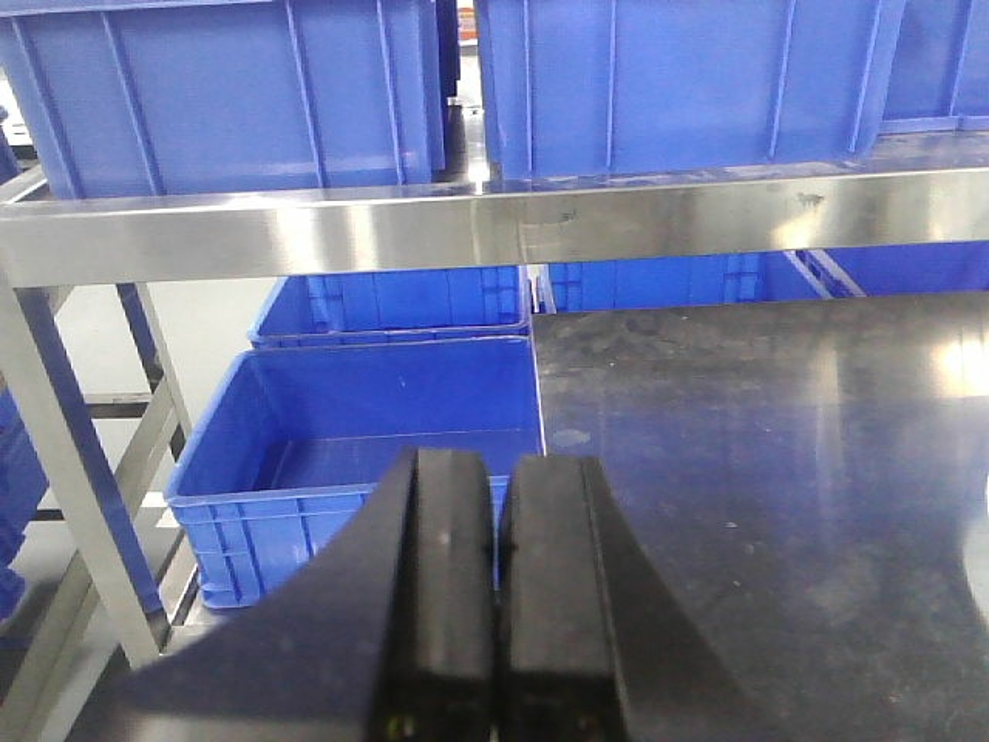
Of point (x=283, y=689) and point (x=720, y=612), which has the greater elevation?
Point (x=283, y=689) is higher.
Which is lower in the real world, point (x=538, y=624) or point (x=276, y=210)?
Point (x=276, y=210) is lower.
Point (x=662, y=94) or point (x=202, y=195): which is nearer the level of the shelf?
Point (x=202, y=195) is lower.
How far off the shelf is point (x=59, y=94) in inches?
Its height is 7.3 in.
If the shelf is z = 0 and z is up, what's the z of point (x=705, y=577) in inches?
Its height is 0.0 in.
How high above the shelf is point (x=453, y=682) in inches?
It's 8.8 in up.
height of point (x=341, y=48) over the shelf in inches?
Its height is 8.1 in.
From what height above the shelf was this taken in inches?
It's 11.5 in up.
